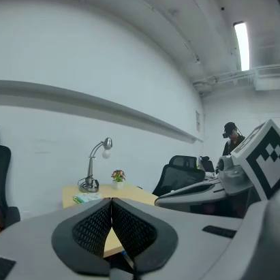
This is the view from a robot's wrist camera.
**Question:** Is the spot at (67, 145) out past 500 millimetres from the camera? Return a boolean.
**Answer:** true

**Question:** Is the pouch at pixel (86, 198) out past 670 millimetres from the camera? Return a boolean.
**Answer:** false

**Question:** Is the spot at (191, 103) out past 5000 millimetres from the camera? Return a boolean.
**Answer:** false

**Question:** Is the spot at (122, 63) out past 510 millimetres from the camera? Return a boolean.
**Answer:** true

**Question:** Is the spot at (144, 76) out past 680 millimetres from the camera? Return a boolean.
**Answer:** true

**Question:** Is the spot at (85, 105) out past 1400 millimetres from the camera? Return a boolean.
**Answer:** false

